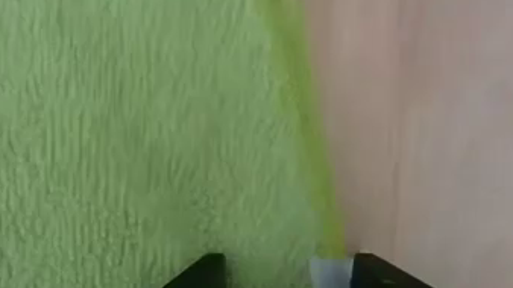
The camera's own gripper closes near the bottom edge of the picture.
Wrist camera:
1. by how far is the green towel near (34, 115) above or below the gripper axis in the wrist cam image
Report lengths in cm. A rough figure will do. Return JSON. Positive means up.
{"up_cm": 4}
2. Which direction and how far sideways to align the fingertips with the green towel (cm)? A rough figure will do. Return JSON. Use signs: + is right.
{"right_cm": -6}
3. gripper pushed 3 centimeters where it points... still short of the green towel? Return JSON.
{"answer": false}
